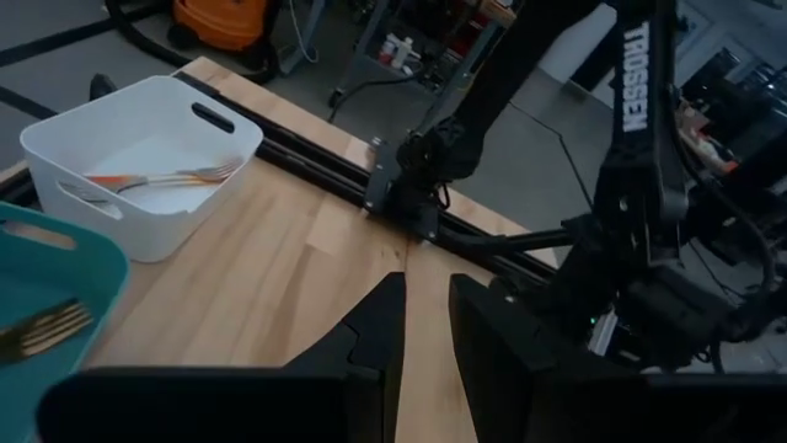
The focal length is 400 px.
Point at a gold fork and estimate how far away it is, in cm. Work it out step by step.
Position in the image: (42, 331)
Endpoints: (34, 313), (49, 347)
Size in pixels = √((49 - 34)² + (347 - 313)²) = 37 px
Real size ≈ 2.9 cm
Depth = focal length · real size / size in pixels = 400 · 2.9 / 37 = 31.4 cm
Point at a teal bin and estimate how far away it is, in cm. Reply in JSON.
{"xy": [51, 275], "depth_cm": 31.7}
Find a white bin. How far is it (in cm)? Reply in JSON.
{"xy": [140, 131], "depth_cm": 46.1}
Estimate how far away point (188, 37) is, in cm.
220.6
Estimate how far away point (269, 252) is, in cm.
46.5
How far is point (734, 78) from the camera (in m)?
4.478
